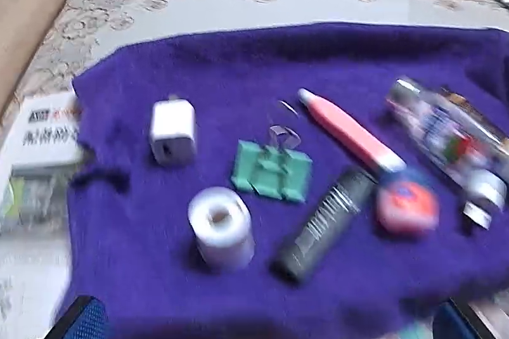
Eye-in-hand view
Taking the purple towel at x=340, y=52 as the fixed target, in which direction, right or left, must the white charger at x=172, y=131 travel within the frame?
Right.
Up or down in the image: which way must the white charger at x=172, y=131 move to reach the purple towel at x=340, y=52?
Up.
